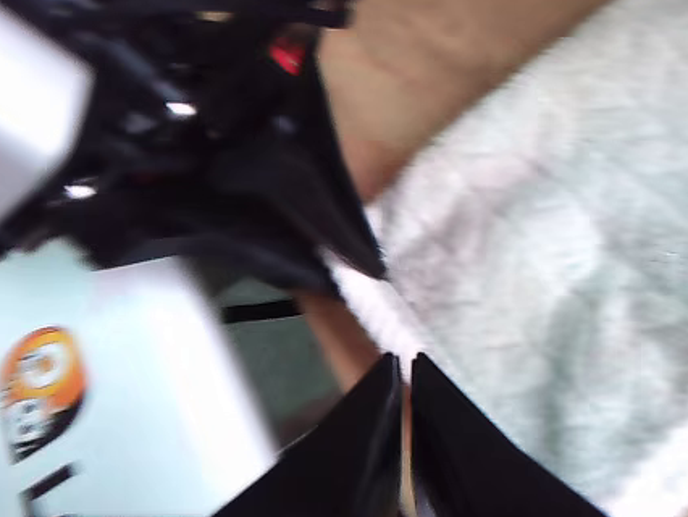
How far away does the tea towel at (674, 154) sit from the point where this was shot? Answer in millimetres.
Around 232 millimeters.

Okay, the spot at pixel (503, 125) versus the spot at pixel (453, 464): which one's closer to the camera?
The spot at pixel (453, 464), I think.

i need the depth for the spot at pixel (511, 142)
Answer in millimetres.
It's roughly 255 millimeters from the lens.

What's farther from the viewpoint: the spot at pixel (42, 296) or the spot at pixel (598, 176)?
The spot at pixel (42, 296) is further away.

